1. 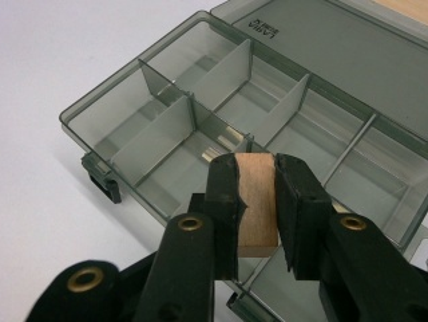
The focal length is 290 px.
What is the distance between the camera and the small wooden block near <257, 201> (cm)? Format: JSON {"value_cm": 9.4}
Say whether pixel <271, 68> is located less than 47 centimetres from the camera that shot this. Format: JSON {"value": true}
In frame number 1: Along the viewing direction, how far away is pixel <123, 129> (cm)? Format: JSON {"value_cm": 22.2}
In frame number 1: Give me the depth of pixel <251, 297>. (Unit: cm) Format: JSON {"value_cm": 12.8}
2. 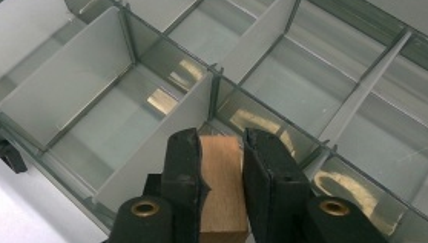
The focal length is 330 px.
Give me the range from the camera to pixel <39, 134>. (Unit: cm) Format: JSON {"value_cm": 13.8}
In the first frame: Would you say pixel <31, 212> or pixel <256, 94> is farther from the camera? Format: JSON {"value": "pixel <256, 94>"}
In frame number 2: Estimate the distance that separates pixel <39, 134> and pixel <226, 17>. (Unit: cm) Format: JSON {"value_cm": 11.2}
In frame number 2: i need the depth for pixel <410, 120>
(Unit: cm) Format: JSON {"value_cm": 16.5}
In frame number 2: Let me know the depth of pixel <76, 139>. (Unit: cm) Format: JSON {"value_cm": 15.1}
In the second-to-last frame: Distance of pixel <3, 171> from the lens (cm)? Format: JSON {"value_cm": 21.2}
